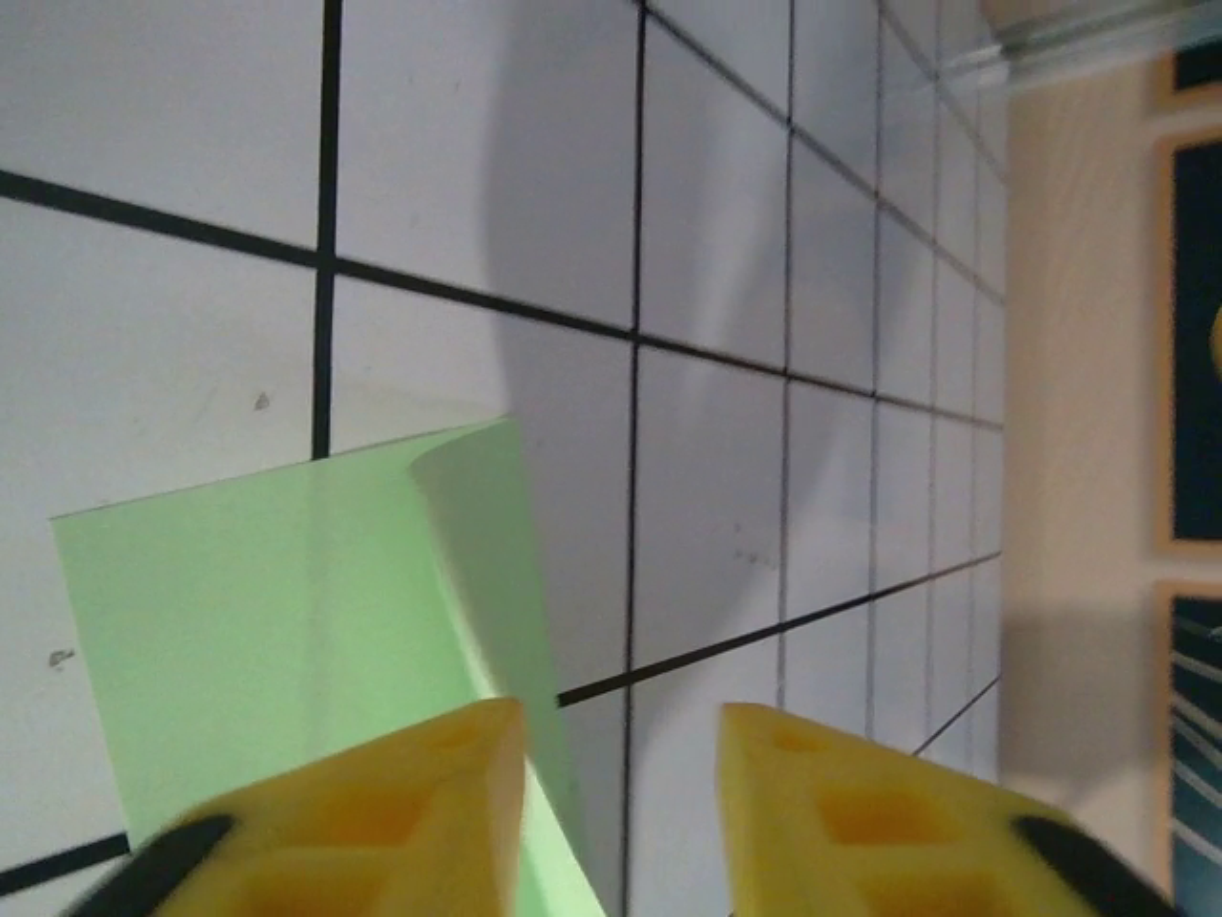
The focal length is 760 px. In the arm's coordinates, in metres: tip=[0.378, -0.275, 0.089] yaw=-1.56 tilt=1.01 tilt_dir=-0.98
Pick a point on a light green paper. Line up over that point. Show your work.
Light green paper: pixel (273, 619)
Going straight down, the gripper lands at: (290, 653)
Gap right in the image ~ -0.003 m
Gap up in the image ~ 0.006 m
Image right, in the arm's axes = (cos(yaw), sin(yaw)) = (cos(-1.56), sin(-1.56)) = (0.011, -1.000)
Image up, in the arm's axes = (-sin(yaw), cos(yaw)) = (1.000, 0.011)
Move = gap right * image right + gap up * image up = -0.003 * (0.011, -1.000) + 0.006 * (1.000, 0.011) = (0.006, 0.003) m
Target = tip + move = (0.378, -0.275) + (0.006, 0.003) = (0.384, -0.272) m
Distance to move = sqrt(0.006**2 + 0.003**2) = 0.007 m
Lined up to begin with (within 0.02 m)? 0.007 < 0.02, so yes
